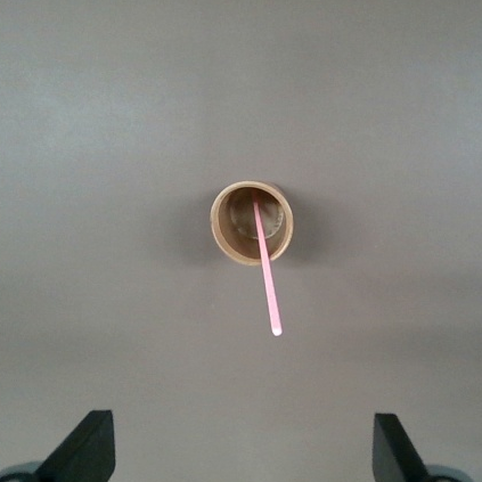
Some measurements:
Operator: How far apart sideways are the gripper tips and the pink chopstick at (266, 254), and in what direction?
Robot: right: 0.2 cm
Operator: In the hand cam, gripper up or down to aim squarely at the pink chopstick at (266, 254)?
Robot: up
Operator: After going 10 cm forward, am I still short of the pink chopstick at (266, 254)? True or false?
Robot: true
